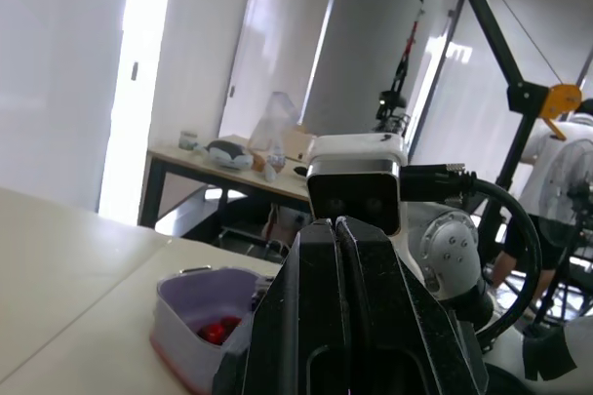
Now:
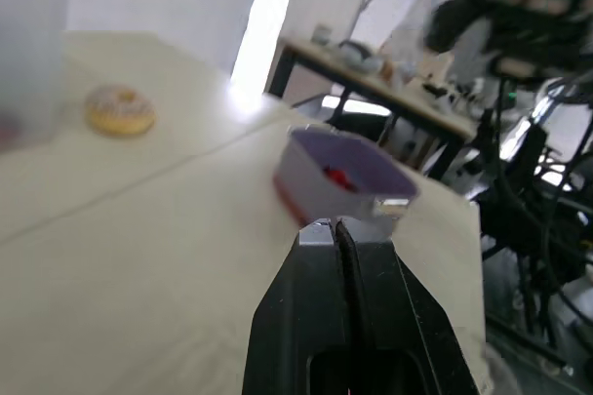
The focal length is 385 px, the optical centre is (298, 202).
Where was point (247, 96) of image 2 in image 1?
[113, 233]
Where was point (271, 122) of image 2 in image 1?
[145, 260]
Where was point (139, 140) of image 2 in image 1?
out of view
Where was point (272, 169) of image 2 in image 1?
[150, 322]
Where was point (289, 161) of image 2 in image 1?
[163, 320]
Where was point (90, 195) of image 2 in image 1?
out of view
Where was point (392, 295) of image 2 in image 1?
on the gripper
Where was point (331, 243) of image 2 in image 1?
on the gripper
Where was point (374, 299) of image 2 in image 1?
on the gripper
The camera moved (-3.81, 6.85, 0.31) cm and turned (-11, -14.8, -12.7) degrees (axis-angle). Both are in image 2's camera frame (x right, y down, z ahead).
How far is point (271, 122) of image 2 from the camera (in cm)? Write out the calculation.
Same point in image 1: (145, 260)
Lens distortion: small
Corrected for the turn = (145, 260) rotated by (11, 14.8, 12.7) degrees = (251, 162)
Shift in y = 162 - 122 = 40 px
Pixels from centre = 162 - 202 = -40 px
Depth = (focal length * move down - pixels from centre * move ahead) / shift = (385 * 6.85 - (-40) * 0.31) / 40 = (2637.25 - (-12.4)) / 40 = 2649.65 / 40 = 66.2 cm
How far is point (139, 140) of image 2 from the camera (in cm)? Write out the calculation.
Same point in image 1: out of view, so can't triangulate
Depth ~ 45.8 cm
